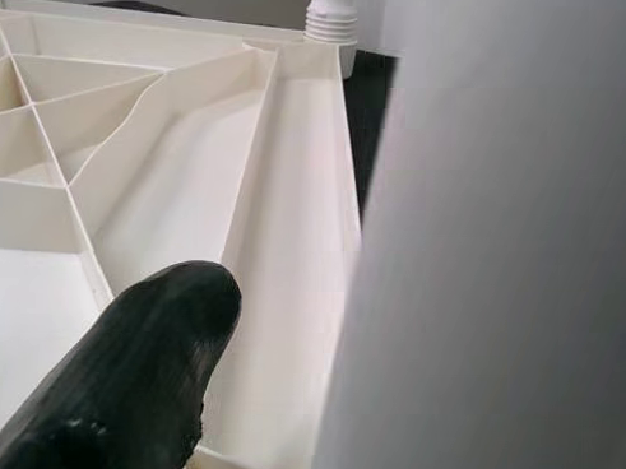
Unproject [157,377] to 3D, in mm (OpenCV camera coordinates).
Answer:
(-21, 19, 70)

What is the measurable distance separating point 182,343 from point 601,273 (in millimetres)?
81

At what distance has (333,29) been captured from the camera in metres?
0.486

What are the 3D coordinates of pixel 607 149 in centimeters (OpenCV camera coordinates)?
(6.3, -1.8, 10.5)

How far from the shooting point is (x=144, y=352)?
0.071 metres

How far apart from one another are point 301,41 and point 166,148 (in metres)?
0.229

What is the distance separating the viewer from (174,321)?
78 millimetres

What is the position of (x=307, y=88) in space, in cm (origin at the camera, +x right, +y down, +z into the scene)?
(-0.4, -12.8, 45.0)

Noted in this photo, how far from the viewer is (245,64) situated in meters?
0.429

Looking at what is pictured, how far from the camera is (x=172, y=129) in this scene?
0.345 metres

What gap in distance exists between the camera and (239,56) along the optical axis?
0.420 m

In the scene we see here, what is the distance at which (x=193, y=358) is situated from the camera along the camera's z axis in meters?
0.078

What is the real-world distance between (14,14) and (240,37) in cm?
17.8

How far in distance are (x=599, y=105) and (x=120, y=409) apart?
111 mm

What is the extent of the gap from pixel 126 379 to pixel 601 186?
97 mm

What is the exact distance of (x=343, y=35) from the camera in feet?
1.609

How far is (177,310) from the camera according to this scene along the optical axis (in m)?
0.080

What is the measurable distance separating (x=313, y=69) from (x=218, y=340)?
1.379 feet

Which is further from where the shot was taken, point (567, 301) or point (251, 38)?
point (251, 38)

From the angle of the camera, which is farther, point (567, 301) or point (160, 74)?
point (160, 74)
